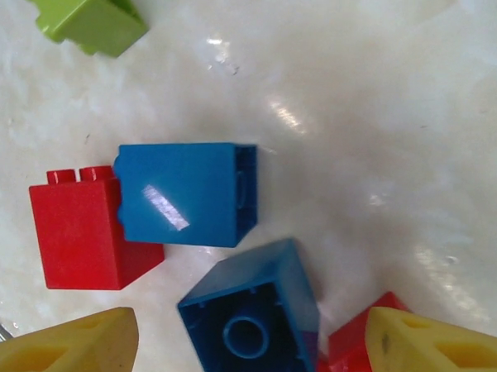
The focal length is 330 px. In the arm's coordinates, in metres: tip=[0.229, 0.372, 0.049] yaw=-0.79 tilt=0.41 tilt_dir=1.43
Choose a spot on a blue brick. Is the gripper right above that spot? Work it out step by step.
Blue brick: at (246, 331)
Where the gripper would land: (252, 323)
Gap right in the image ~ -0.003 m
Gap up in the image ~ -0.006 m
Image right, in the arm's axes = (cos(yaw), sin(yaw)) = (cos(-0.79), sin(-0.79)) = (0.704, -0.710)
Image up, in the arm's axes = (-sin(yaw), cos(yaw)) = (0.710, 0.704)
Move = gap right * image right + gap up * image up = -0.003 * (0.704, -0.710) + (-0.006) * (0.710, 0.704) = (-0.006, -0.002) m
Target = tip + move = (0.229, 0.372) + (-0.006, -0.002) = (0.223, 0.370) m
Distance to move = sqrt((-0.006)**2 + (-0.002)**2) = 0.006 m
Lined up (within 0.02 m)? 0.006 < 0.02, so yes
